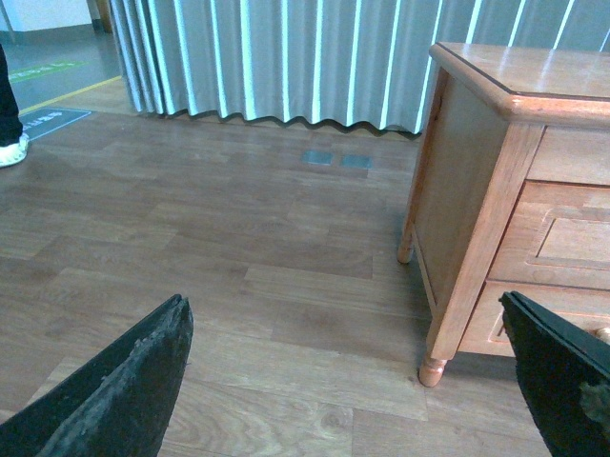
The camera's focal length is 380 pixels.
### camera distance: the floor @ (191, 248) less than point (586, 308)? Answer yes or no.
no

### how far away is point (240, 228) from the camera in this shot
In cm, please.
112.3cm

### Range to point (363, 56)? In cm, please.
172.5cm

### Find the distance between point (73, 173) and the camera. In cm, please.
141.0cm

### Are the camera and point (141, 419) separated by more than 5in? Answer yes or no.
no

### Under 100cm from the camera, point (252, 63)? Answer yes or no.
no

